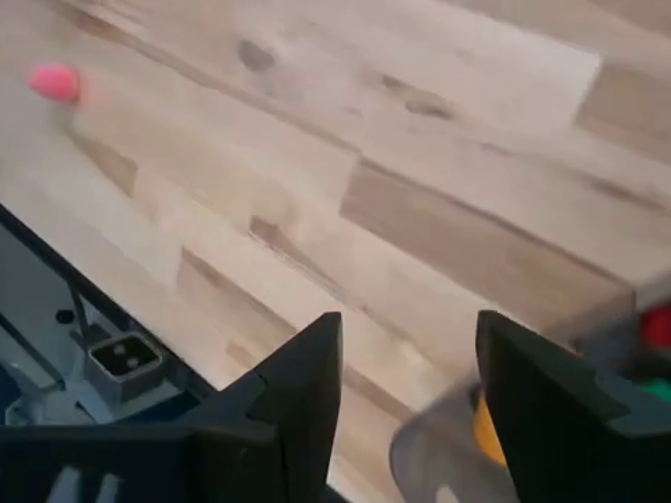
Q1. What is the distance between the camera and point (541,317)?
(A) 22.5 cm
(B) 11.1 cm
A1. A

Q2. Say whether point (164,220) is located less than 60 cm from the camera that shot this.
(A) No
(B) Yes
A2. B

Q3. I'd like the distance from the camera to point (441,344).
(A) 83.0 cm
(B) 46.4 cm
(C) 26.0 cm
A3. C

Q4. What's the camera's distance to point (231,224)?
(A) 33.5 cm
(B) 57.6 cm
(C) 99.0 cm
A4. A

